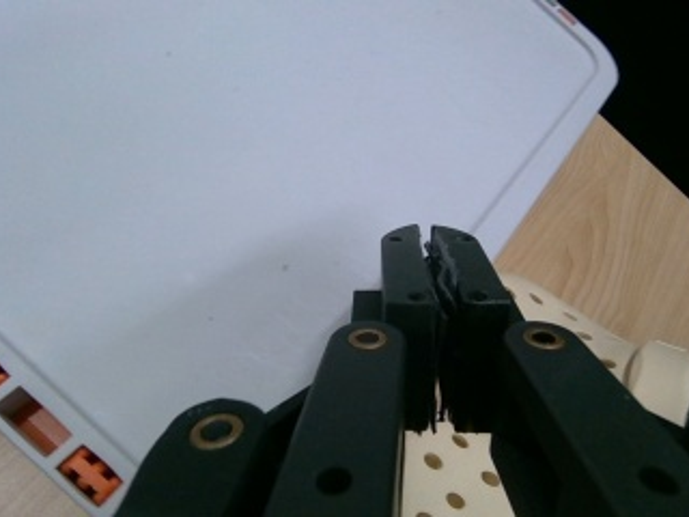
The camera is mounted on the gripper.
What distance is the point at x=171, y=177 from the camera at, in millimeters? approximately 114 millimeters
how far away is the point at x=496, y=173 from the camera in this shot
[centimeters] approximately 14.8 centimeters
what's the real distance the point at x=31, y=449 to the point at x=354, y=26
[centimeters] approximately 14.4 centimeters
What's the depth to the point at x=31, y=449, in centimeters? approximately 8.2 centimeters
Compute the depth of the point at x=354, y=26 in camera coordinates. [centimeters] approximately 15.6 centimeters
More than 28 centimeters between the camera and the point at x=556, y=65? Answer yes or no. no
